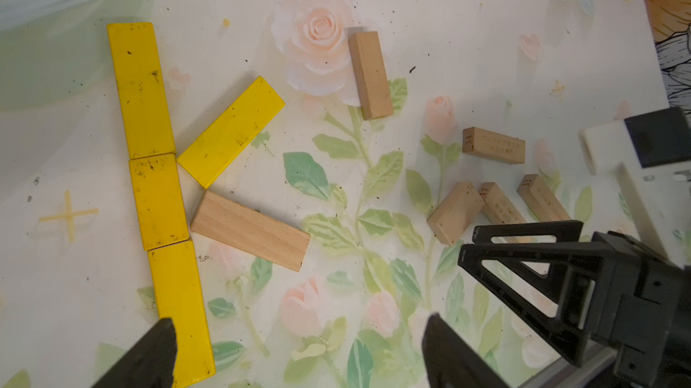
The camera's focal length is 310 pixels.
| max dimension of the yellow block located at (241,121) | 8.9 cm |
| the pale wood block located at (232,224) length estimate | 8.8 cm |
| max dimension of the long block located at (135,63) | 8.9 cm |
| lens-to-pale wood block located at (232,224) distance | 22.7 cm |
